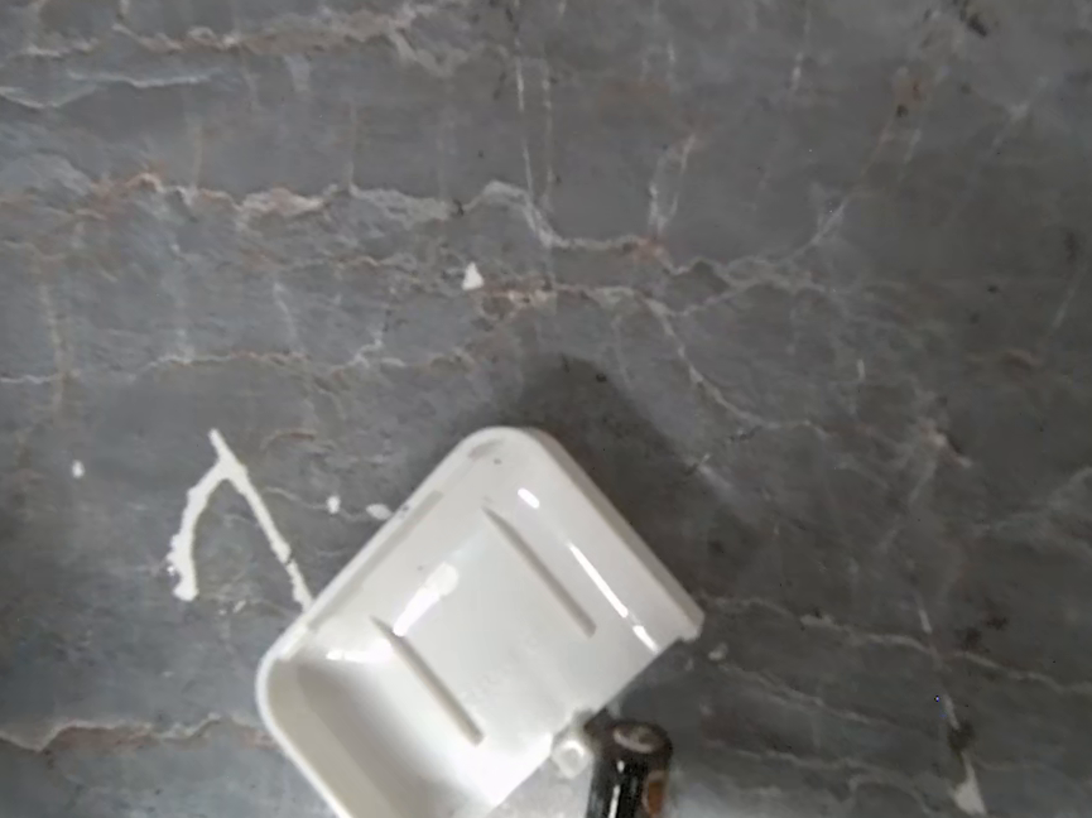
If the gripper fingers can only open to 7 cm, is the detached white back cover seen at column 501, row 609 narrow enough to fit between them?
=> Yep
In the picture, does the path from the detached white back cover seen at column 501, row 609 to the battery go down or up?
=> Down
